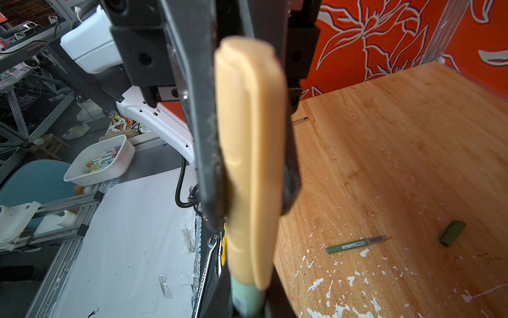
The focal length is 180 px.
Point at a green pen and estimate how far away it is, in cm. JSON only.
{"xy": [364, 242], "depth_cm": 35.2}
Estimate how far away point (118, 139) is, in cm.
70.0
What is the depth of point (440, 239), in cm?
33.0
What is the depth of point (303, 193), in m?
0.45
